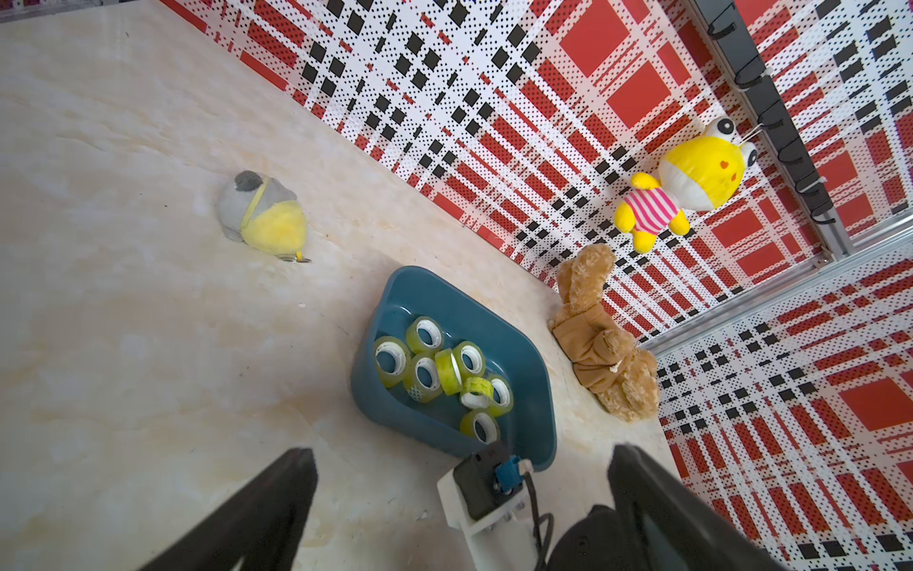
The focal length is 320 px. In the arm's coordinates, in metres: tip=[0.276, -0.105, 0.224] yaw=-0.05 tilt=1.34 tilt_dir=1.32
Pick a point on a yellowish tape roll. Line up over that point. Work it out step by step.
Yellowish tape roll: at (423, 393)
Where the gripper would land: (255, 558)
Offset right in the picture ≈ 0.109 m
Offset up in the picture ≈ 0.139 m
Picture right, in the arm's axes = (cos(yaw), sin(yaw)) = (cos(-0.05), sin(-0.05)) = (0.999, -0.050)
Picture up, in the arm's axes = (-sin(yaw), cos(yaw)) = (0.050, 0.999)
Move = offset right · picture right + offset up · picture up = 0.109 · (0.999, -0.050) + 0.139 · (0.050, 0.999) = (0.116, 0.133) m
Target = tip + move = (0.276, -0.105) + (0.116, 0.133) = (0.392, 0.028) m
Distance to move = √(0.116² + 0.133²) = 0.176 m
Already lined up (within 0.02 m)? 0.176 ≥ 0.02, so no
